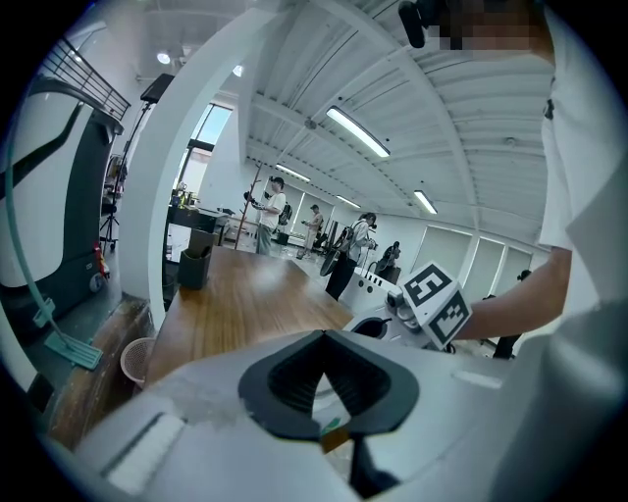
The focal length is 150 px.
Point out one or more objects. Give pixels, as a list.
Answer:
- pack (333, 391)

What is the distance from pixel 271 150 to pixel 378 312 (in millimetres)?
4579

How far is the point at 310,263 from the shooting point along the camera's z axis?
427.0cm

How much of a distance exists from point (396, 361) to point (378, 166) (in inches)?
143.52

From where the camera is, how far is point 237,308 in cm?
37.6

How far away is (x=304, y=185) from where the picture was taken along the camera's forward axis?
4.646 meters

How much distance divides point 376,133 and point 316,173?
8.312 ft

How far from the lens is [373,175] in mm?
2945

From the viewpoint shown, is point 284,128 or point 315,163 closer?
point 284,128

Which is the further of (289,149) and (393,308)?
(289,149)

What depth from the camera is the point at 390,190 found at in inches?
132.77

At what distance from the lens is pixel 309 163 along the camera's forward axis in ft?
12.624

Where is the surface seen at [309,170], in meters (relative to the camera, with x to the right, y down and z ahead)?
(-0.233, -2.515, 4.083)

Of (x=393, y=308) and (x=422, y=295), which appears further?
(x=393, y=308)

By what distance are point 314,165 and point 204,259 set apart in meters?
4.364

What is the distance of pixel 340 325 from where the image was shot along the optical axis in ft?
1.558

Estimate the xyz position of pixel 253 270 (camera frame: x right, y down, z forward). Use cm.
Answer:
(-30.5, 7.8, 67.5)

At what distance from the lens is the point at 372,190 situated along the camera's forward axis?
4.210m
